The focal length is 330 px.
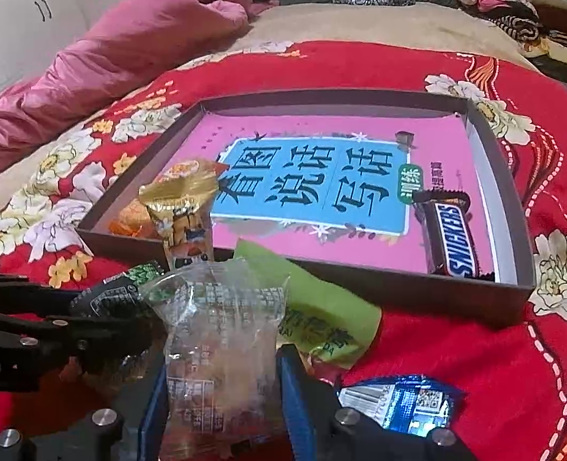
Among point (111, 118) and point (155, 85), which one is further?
point (155, 85)

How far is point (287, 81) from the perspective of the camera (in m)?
0.45

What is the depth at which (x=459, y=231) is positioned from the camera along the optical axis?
166 millimetres

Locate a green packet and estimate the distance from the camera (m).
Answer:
(317,307), 0.146 m

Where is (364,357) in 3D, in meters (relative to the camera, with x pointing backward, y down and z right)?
(-0.150, 0.060, 0.041)

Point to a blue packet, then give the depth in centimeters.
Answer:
[387,409], 11.3 centimeters

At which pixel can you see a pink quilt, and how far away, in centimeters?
(135, 49), 66.5 centimeters

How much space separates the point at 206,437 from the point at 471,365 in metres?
0.12

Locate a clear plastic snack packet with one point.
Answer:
(223, 345)

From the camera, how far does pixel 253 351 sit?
0.10 meters

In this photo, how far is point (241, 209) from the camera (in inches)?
9.57

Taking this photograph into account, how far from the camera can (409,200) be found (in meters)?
0.22

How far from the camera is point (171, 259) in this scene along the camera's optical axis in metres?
0.15

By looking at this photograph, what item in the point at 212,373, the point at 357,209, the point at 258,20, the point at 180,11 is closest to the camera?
the point at 212,373

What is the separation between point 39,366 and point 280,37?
0.91 meters

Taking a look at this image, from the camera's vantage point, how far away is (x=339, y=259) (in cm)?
19.4

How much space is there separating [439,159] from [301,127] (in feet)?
0.46

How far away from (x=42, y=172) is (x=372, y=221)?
1.410 ft

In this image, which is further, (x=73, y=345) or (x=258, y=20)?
(x=258, y=20)

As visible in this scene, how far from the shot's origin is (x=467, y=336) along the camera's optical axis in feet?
0.45

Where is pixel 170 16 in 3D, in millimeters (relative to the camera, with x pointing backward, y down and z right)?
(-679, -559, -256)
